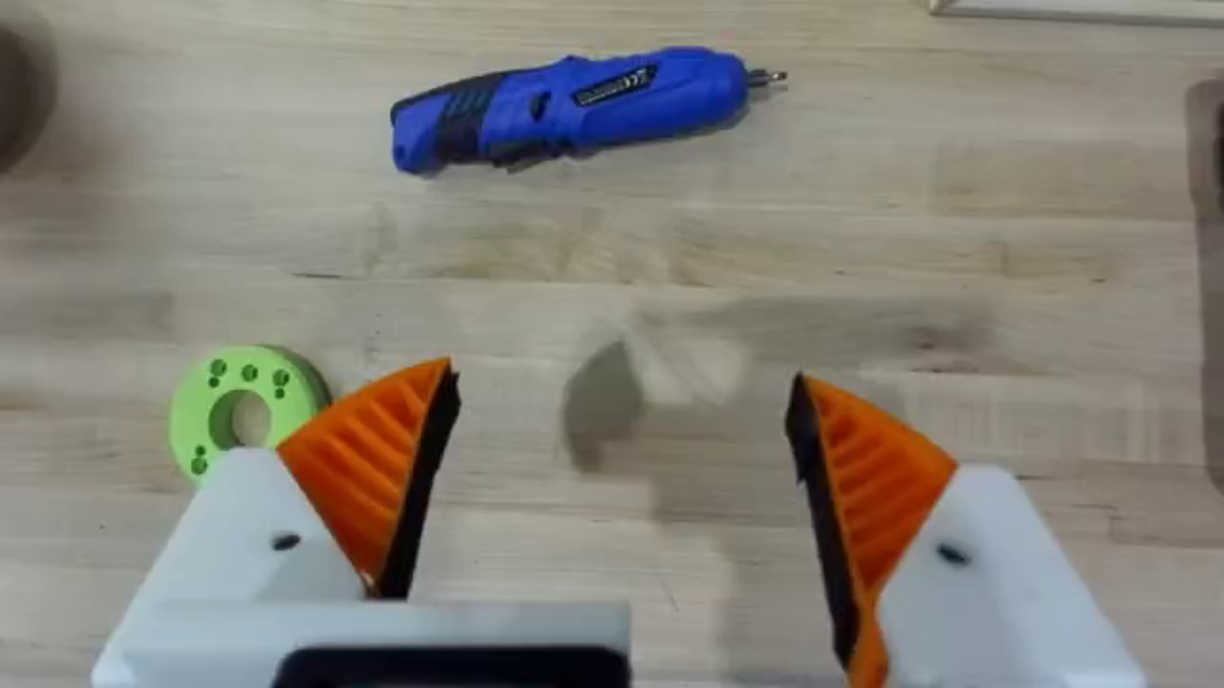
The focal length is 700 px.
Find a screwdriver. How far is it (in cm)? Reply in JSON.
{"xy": [565, 106], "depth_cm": 38.7}
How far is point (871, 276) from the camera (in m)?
0.411
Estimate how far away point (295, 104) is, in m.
0.439
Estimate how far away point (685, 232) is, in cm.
41.9
